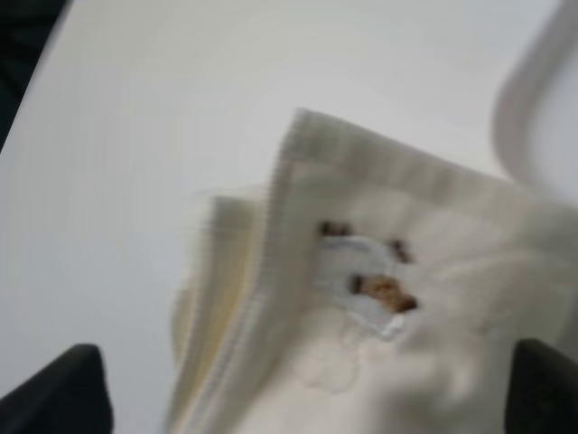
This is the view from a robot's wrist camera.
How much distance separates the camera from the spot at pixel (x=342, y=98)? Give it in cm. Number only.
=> 27.5
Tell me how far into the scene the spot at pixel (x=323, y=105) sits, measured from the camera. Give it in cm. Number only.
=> 28.3
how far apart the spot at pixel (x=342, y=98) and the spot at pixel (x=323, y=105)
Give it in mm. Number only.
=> 12
